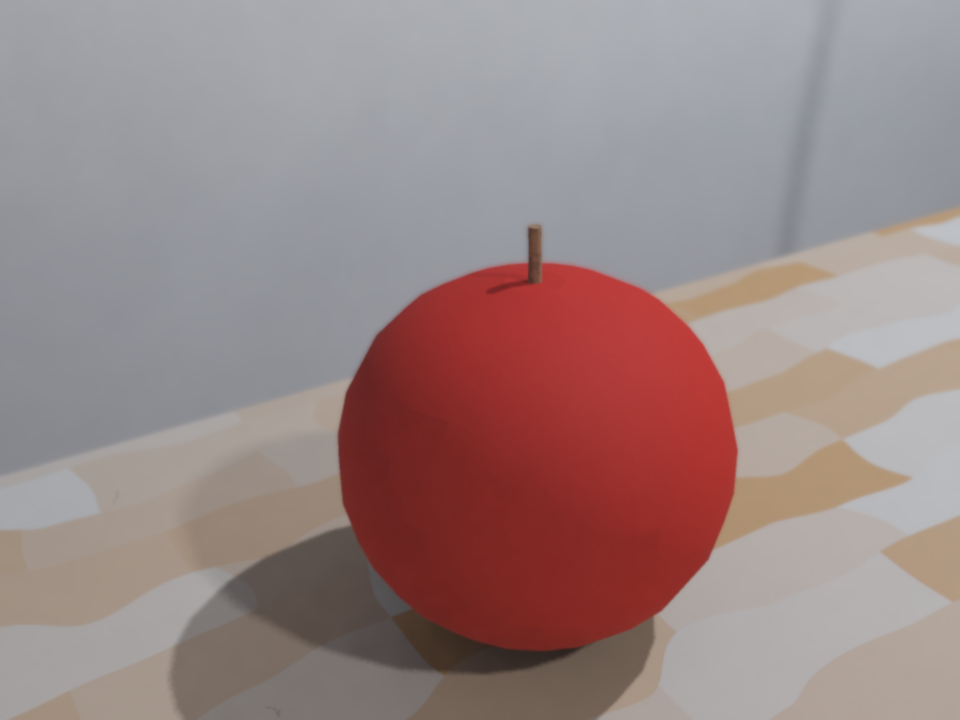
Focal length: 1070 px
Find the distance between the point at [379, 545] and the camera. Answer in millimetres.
184 millimetres.

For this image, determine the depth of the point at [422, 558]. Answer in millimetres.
177 millimetres.

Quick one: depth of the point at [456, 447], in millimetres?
170 millimetres.

